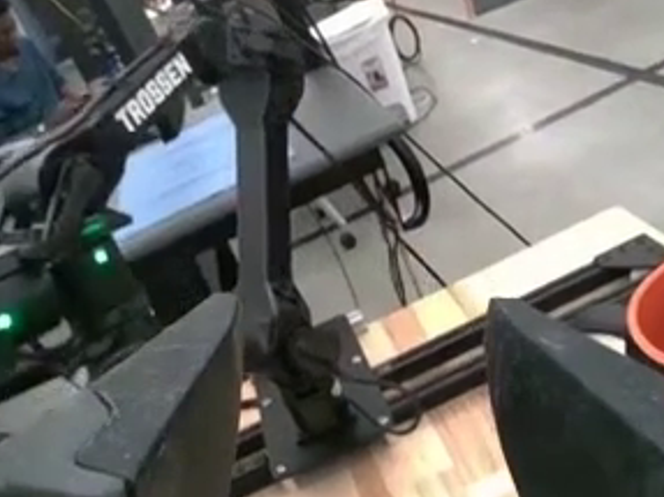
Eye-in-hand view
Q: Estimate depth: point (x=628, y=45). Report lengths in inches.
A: It's about 141.0 inches away.
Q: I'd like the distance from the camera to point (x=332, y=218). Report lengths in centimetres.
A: It's roughly 311.5 centimetres from the lens.
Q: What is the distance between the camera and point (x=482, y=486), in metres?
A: About 0.628 metres from the camera.
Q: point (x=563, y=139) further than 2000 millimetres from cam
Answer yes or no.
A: Yes
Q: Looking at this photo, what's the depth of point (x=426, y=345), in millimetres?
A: Maybe 796 millimetres.
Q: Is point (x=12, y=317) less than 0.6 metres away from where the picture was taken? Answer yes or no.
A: Yes
